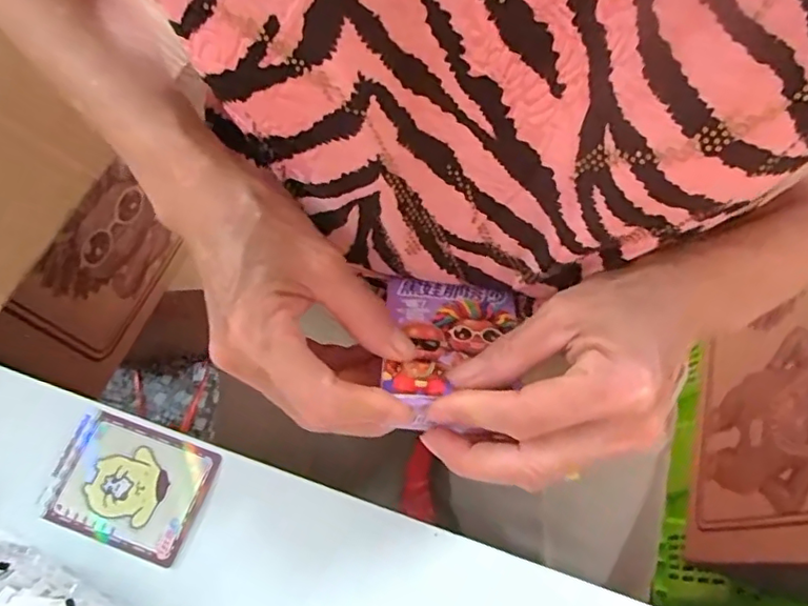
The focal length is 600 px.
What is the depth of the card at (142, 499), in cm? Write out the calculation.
Edges: (60, 458), (198, 513)
True size ≈ 8.3 cm
Apparent size = √((198 - 60)² + (513 - 458)²) = 149 px
Distance = focal length × true size / apparent size = 600 × 8.3 / 149 = 33.4 cm
